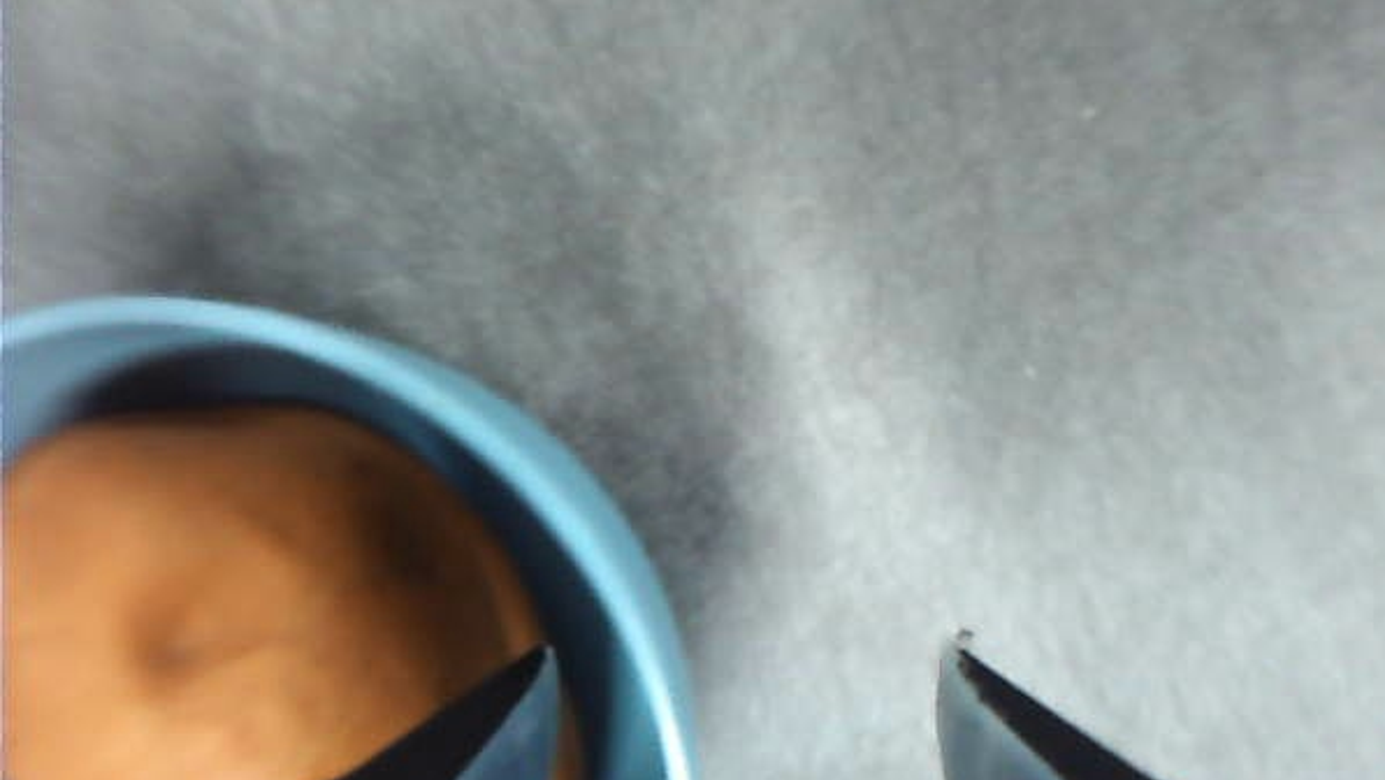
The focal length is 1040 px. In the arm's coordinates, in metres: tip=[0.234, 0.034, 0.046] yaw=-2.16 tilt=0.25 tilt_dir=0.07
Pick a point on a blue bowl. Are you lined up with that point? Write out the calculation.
Blue bowl: at (84, 358)
Going straight down, the gripper lands at: (798, 580)
Error right in the picture ≈ -0.084 m
Error up in the picture ≈ 0.039 m
Picture right, in the arm's axes = (cos(yaw), sin(yaw)) = (cos(-2.16), sin(-2.16)) = (-0.556, -0.831)
Picture up, in the arm's axes = (-sin(yaw), cos(yaw)) = (0.831, -0.556)
Move = error right × picture right + error up × picture up = -0.084 × (-0.556, -0.831) + 0.039 × (0.831, -0.556) = (0.079, 0.048) m
Target = tip + move = (0.234, 0.034) + (0.079, 0.048) = (0.313, 0.082) m
Length of the move = √(0.079² + 0.048²) = 0.092 m
Lined up (within 0.02 m)? 0.092 ≥ 0.02, so no
